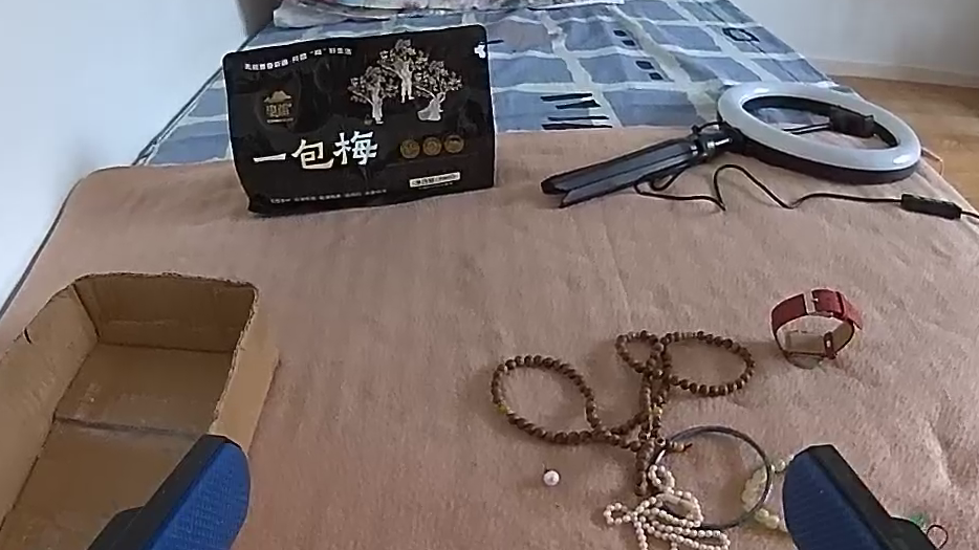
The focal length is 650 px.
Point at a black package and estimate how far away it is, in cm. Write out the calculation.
Pixel: (335, 118)
Edge pixels: (353, 37), (368, 203)
Size in pixels = √((368 - 353)² + (203 - 37)²) = 167 px
True size ≈ 14.9 cm
Distance from the camera = focal length · true size / size in pixels = 650 · 14.9 / 167 = 58.0 cm
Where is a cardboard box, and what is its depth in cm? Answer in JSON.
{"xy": [131, 364], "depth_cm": 40.2}
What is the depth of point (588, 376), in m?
0.407
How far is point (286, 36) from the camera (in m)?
1.123
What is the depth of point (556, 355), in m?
0.423
